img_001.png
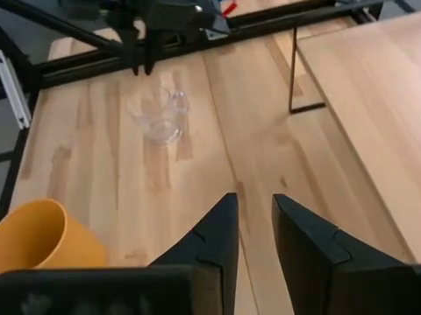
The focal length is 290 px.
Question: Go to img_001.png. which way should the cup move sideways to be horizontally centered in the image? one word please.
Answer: right

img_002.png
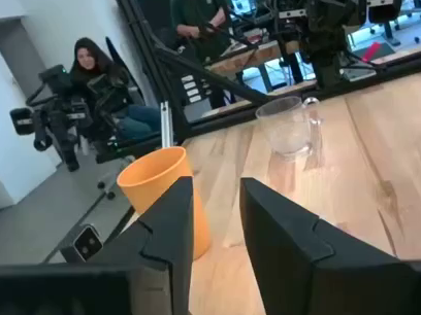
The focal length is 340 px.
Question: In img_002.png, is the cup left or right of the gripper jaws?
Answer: right

